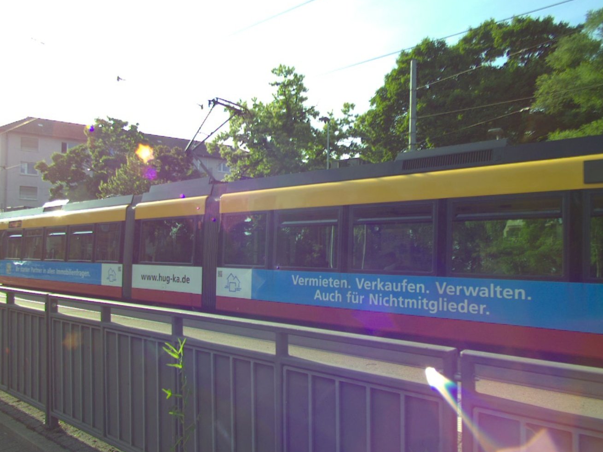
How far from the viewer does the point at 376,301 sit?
837cm

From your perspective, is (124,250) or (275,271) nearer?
(275,271)

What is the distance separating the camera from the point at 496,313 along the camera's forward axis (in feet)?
24.0

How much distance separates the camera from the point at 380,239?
11.2 metres

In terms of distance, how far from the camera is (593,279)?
670 centimetres

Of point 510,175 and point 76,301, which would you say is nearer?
point 510,175

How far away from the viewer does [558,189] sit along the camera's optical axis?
275 inches

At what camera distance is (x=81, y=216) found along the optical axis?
1443cm

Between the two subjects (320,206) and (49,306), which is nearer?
(320,206)

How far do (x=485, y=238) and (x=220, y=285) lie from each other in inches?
224

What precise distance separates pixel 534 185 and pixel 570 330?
6.63 ft

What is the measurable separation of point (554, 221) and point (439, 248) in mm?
1572

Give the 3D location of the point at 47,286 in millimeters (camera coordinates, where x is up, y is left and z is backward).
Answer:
(-2094, 9066, -15380)

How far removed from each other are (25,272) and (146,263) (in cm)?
769

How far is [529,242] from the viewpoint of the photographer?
7.14 meters

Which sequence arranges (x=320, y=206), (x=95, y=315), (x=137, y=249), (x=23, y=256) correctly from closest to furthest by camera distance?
1. (x=320, y=206)
2. (x=95, y=315)
3. (x=137, y=249)
4. (x=23, y=256)

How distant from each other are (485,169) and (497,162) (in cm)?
22

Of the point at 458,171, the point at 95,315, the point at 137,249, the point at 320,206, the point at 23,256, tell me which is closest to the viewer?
the point at 458,171

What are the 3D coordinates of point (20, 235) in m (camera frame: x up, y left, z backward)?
(-0.42, 13.76, -20.99)

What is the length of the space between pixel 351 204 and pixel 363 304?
5.83 feet

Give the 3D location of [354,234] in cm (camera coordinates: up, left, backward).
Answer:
(-16, -95, -866)

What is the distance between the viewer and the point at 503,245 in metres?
9.70

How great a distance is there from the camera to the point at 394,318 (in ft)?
26.7
